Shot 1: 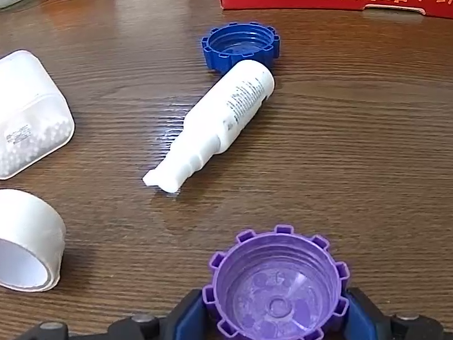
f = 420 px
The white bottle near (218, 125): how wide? 1.1 inches
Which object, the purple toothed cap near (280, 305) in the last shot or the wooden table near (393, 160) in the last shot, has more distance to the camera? the wooden table
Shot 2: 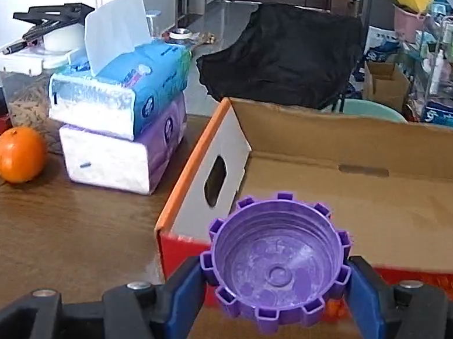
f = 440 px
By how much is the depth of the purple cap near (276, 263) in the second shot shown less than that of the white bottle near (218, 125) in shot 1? 2.2 inches
